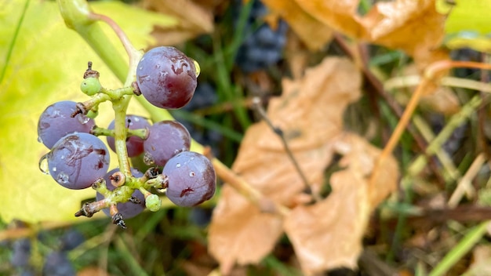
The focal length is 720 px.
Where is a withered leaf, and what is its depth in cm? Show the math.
Position in the image: (273, 165)
Opposite edges: (221, 266), (343, 59)
Size in the image = sqrt((343 - 221)**2 + (266 - 59)**2) = 240 px
True size ~ 10.5 cm
Depth = focal length * true size / size in the image = 720 * 10.5 / 240 = 31.5 cm
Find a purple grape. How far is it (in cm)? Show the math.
Position in the image: (78, 161)
Opposite edges: (49, 169), (107, 151)
Size in the image = sqrt((107 - 49)**2 + (169 - 151)**2) = 61 px
True size ~ 1.5 cm
Depth = focal length * true size / size in the image = 720 * 1.5 / 61 = 17.7 cm
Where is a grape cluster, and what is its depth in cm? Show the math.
Position in the image: (138, 136)
Opposite edges: (53, 179), (193, 94)
Size in the image = sqrt((193 - 53)**2 + (179 - 94)**2) = 164 px
True size ~ 4.0 cm
Depth = focal length * true size / size in the image = 720 * 4.0 / 164 = 17.6 cm
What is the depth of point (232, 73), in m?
0.36
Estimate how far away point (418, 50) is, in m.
0.28
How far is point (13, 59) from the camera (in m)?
0.26
